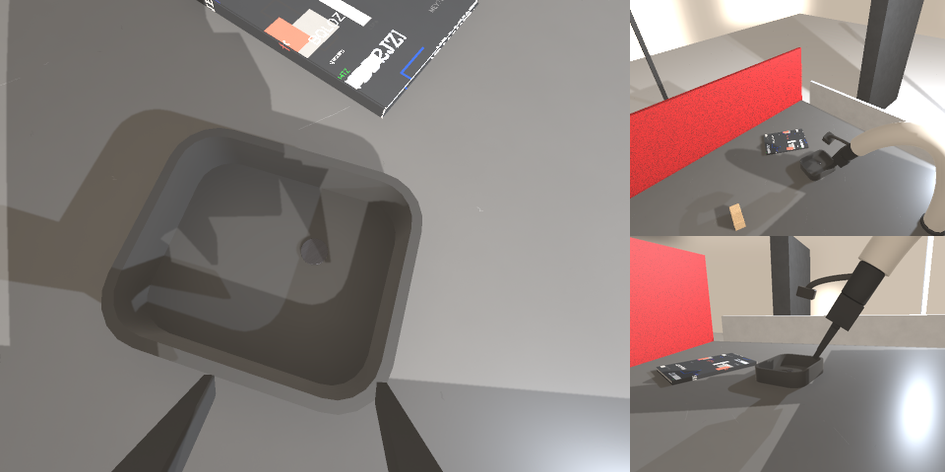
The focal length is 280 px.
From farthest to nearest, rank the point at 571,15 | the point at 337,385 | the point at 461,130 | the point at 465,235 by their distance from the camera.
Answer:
1. the point at 571,15
2. the point at 461,130
3. the point at 465,235
4. the point at 337,385

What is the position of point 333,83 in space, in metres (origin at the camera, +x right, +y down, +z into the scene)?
(0.015, -0.124, 0.230)

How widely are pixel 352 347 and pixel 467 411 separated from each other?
77 mm

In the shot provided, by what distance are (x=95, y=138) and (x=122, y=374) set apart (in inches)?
6.69

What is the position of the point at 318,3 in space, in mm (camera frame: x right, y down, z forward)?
(3, -201, 245)

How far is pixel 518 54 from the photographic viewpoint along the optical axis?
0.25 m

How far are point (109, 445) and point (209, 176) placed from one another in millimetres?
172

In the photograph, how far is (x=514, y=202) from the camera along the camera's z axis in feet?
0.68

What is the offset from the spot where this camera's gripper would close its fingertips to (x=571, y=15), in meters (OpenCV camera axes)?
(0.248, -0.272, 0.142)

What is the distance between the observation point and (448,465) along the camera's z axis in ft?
0.53

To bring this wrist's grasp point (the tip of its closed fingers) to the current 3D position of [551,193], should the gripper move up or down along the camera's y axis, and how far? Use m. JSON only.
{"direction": "up", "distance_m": 0.098}

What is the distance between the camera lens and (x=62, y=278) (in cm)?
18.4

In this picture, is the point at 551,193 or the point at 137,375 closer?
the point at 137,375

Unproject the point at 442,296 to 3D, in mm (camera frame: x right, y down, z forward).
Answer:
(84, 40, 188)

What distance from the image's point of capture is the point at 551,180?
214 mm

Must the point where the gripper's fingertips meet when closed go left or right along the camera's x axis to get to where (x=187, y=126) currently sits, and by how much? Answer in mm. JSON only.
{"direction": "left", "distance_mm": 90}

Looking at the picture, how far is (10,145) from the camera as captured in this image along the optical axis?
21.1 cm

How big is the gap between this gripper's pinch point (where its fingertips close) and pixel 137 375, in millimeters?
109

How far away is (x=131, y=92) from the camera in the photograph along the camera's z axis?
8.94 inches

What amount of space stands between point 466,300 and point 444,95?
6.55 inches

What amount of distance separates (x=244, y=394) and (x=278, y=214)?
0.375 ft

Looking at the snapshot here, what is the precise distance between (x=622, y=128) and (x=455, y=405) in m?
0.26

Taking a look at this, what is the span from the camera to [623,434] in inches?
6.59

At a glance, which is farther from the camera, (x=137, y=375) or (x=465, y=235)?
(x=465, y=235)

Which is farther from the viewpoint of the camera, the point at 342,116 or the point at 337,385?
the point at 342,116

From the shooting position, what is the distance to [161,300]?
179 mm

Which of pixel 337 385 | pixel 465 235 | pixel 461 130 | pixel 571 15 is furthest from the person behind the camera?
pixel 571 15
